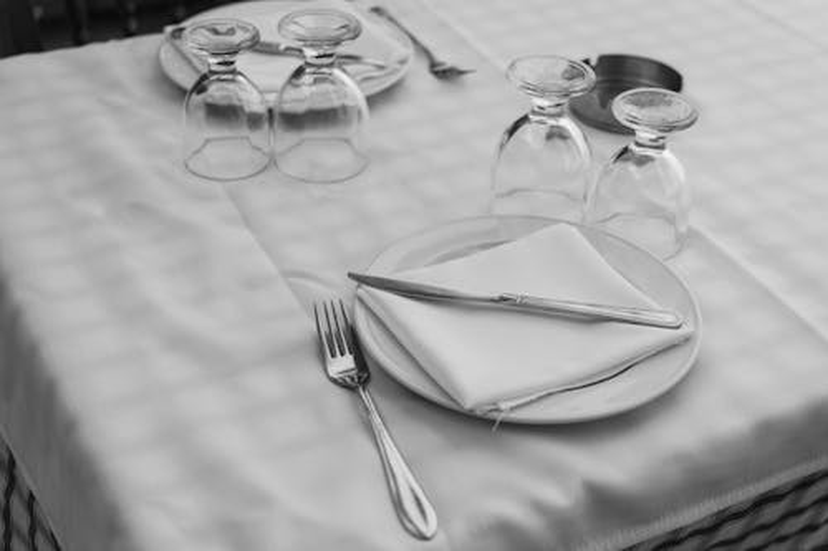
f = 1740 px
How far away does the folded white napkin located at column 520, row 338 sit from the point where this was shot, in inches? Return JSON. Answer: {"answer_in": 45}
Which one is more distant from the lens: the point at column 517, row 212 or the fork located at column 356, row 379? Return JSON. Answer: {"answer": "point at column 517, row 212"}
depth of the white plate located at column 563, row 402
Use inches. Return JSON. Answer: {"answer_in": 43}
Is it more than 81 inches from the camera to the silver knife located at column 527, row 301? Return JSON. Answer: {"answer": false}
